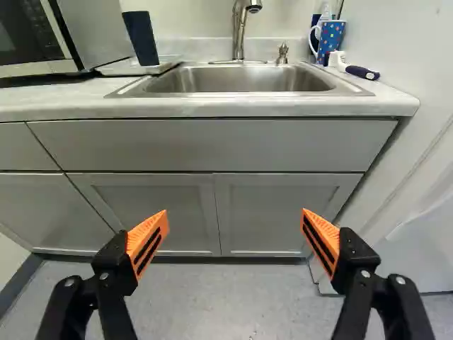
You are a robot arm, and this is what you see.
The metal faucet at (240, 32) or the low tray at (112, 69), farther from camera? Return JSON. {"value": "metal faucet"}
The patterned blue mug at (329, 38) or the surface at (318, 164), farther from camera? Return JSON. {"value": "patterned blue mug at (329, 38)"}
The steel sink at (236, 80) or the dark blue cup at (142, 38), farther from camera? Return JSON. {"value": "steel sink"}
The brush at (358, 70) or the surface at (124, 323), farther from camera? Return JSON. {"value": "brush at (358, 70)"}
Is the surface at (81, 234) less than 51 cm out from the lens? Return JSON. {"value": false}
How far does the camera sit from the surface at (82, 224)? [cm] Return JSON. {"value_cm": 72.5}
